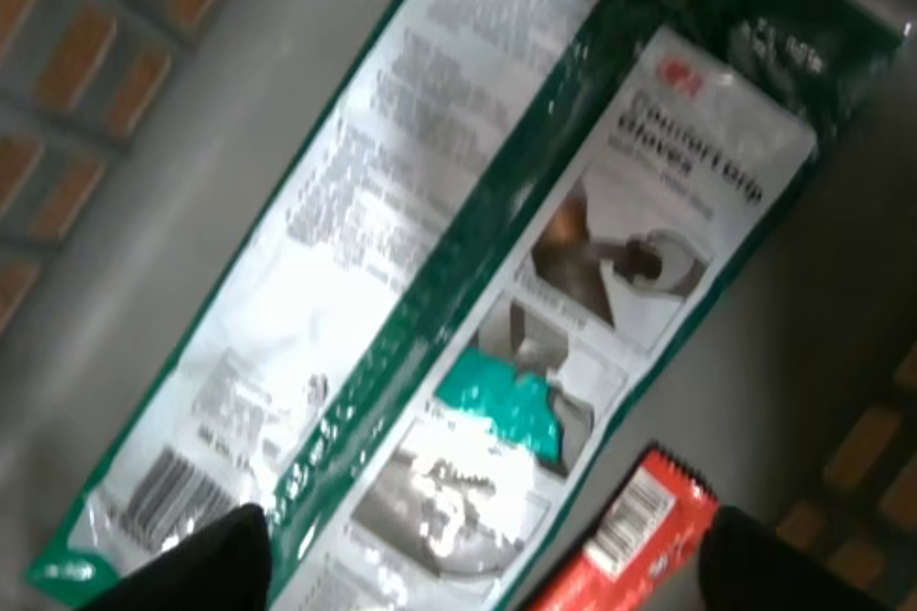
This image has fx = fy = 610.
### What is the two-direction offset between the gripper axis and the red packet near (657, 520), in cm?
right 5.8 cm, down 7.1 cm

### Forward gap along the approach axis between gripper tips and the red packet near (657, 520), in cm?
7.8 cm

